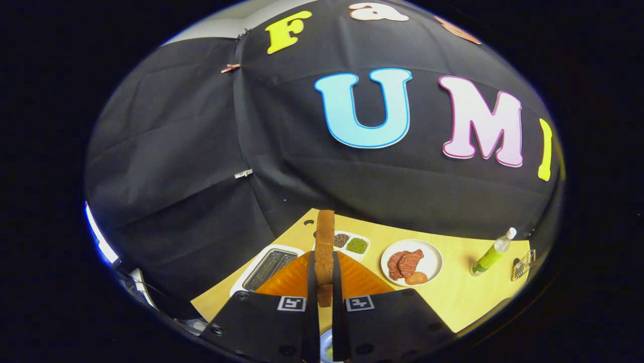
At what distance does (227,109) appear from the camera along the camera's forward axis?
669mm

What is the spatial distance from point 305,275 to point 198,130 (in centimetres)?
85.9

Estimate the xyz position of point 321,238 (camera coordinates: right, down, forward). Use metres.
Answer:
(-0.004, 0.045, 0.124)

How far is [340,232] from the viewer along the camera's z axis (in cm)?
60.7

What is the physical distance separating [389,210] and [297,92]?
2.209ft

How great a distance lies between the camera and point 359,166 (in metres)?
0.604

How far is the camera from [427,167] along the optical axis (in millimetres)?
469

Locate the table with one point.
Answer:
(453, 297)

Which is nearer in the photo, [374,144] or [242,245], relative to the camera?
[374,144]

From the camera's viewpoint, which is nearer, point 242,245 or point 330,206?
point 330,206

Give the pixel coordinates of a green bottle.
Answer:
(493, 252)

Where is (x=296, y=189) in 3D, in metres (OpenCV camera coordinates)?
(-0.159, 0.006, 0.860)

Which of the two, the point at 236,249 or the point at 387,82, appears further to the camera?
the point at 236,249

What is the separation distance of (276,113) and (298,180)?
1.300ft

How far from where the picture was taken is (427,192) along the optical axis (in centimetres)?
50.8

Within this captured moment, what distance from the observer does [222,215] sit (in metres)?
0.761

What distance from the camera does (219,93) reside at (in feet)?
1.944

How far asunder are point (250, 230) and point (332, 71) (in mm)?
1045

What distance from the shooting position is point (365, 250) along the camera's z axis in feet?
1.635

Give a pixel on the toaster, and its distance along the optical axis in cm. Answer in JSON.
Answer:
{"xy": [266, 267], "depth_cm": 32.5}

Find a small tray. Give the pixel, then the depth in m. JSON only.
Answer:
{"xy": [354, 245], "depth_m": 0.528}
